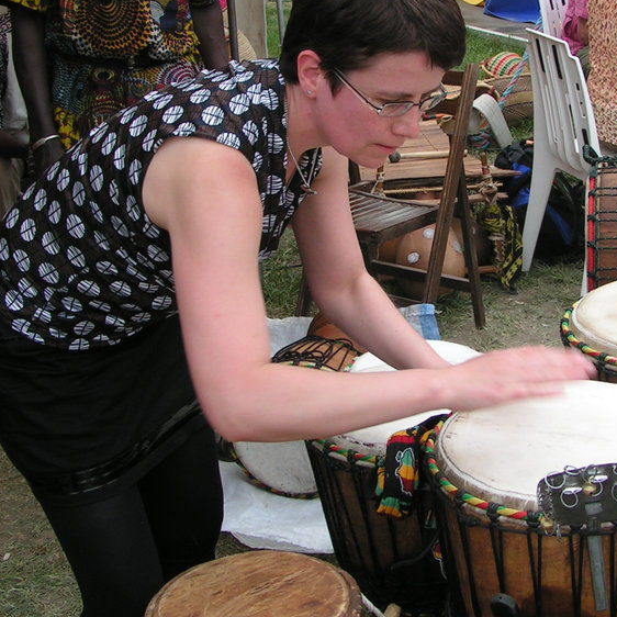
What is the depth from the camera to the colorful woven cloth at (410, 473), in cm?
172.2
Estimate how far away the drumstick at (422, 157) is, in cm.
467.6
